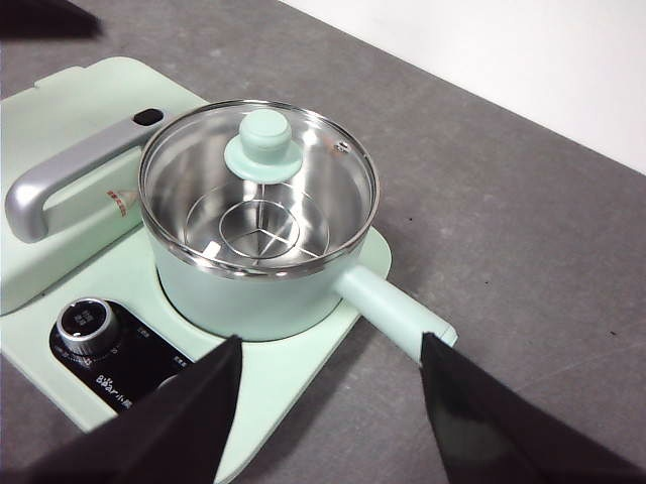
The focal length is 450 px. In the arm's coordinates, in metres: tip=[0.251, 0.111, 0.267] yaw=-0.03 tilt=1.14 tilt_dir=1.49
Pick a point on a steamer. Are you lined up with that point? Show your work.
Steamer: pixel (257, 217)
Spot straight below the gripper: below the image
Error right in the image ≈ -0.041 m
Error up in the image ≈ 0.177 m
Image right, in the arm's axes = (cos(yaw), sin(yaw)) = (cos(-0.03), sin(-0.03)) = (1.000, -0.030)
Image up, in the arm's axes = (-sin(yaw), cos(yaw)) = (0.030, 1.000)
Move = error right · image right + error up · image up = -0.041 · (1.000, -0.030) + 0.177 · (0.030, 1.000) = (-0.036, 0.178) m
New position = tip + move = (0.251, 0.111) + (-0.036, 0.178) = (0.215, 0.289) m
Length of the move = √((-0.036)² + 0.178²) = 0.182 m
Lined up (within 0.02 m)? 0.182 ≥ 0.02, so no
